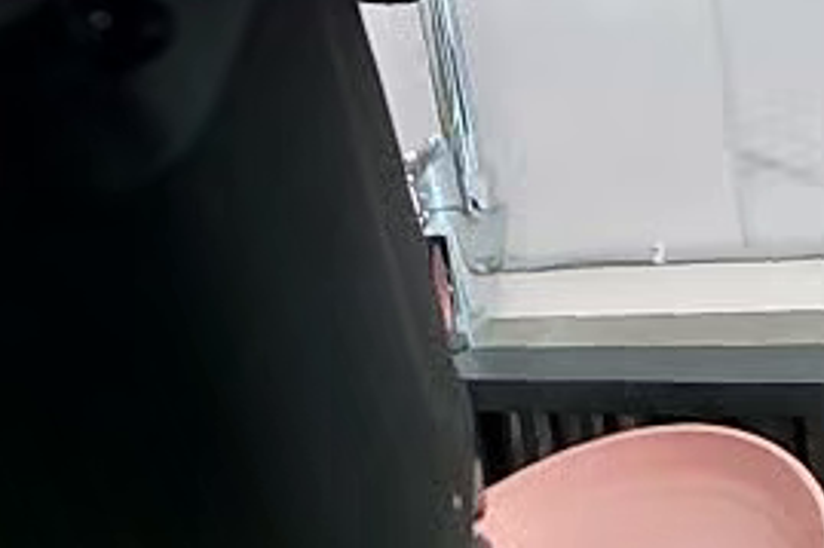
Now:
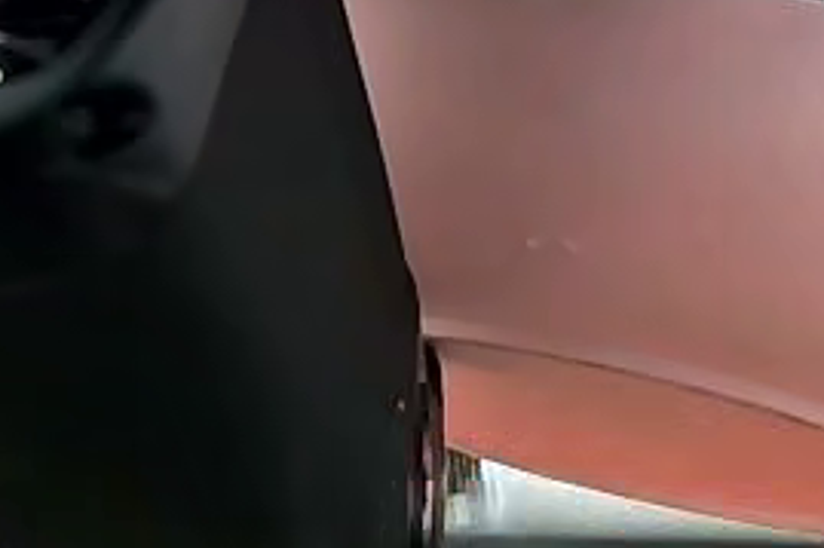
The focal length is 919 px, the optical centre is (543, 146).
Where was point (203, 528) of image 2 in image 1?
on the gripper
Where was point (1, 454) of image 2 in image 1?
on the gripper
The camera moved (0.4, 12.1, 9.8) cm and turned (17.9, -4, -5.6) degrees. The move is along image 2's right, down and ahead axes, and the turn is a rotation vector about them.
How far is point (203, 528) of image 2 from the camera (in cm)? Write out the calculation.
Same point in image 1: it moves with the camera, so can't triangulate
Depth by eye ≈ 6.2 cm
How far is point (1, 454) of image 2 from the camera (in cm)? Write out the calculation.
Same point in image 1: it moves with the camera, so can't triangulate
Depth by eye ≈ 5.5 cm
